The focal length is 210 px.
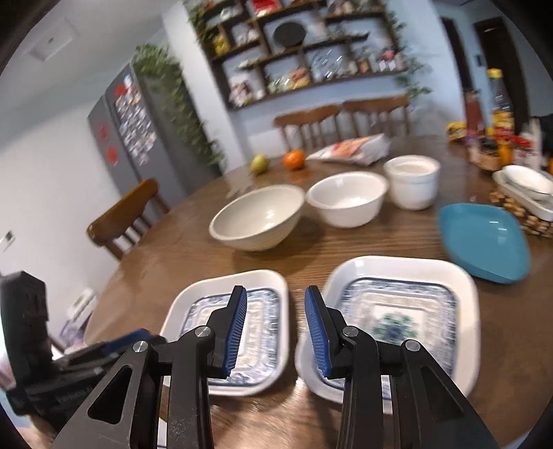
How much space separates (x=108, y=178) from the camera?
4.722 feet

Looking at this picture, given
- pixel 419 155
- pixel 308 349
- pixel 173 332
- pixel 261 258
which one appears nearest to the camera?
pixel 308 349

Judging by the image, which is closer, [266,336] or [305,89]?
[266,336]

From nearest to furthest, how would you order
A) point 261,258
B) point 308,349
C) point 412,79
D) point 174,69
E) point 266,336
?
point 308,349 < point 266,336 < point 261,258 < point 412,79 < point 174,69

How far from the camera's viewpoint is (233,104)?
4.293 feet

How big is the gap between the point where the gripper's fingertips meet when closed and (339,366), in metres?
0.07

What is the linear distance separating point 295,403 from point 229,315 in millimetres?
102

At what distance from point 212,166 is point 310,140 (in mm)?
758

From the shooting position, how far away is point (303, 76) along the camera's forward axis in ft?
3.45

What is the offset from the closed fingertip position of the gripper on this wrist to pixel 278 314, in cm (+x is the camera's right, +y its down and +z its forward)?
(0.3, 4.0, 6.9)

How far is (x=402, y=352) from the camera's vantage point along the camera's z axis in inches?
2.46

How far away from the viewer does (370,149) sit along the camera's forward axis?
0.42m

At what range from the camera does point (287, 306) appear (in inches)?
7.86

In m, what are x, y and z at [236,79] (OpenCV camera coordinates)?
(-0.279, -1.160, 1.252)

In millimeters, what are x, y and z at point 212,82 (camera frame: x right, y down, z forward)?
(-434, -1078, 1156)

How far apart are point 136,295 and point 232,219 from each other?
0.22 metres

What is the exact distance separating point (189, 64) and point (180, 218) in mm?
1356

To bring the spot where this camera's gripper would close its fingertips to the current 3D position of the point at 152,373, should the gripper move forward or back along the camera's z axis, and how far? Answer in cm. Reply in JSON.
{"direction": "back", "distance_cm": 7.3}

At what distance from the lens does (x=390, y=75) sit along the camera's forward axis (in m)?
0.92

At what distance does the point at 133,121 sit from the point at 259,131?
0.94m

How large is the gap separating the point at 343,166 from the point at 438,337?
444 mm

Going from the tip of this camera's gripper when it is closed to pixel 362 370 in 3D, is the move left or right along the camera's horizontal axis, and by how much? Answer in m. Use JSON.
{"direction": "right", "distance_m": 0.027}

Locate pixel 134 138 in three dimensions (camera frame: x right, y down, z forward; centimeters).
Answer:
(-96.5, -67.5, 112.4)

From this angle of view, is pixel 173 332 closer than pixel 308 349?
No

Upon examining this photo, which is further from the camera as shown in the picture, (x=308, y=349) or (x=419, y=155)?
(x=419, y=155)

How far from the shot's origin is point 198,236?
417 millimetres

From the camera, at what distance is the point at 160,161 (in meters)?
1.20
